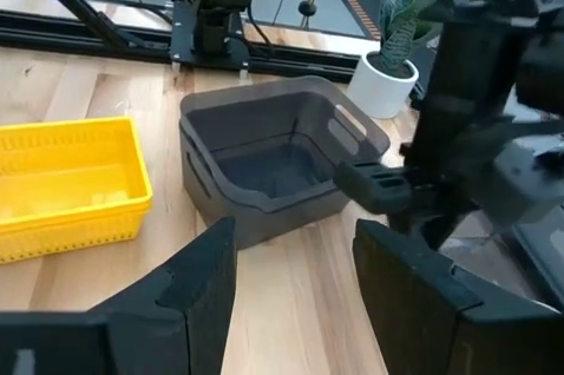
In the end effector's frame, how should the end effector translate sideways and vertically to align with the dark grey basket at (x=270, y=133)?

left: 0.4 cm, down: 7.8 cm

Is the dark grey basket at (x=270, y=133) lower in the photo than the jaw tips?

no

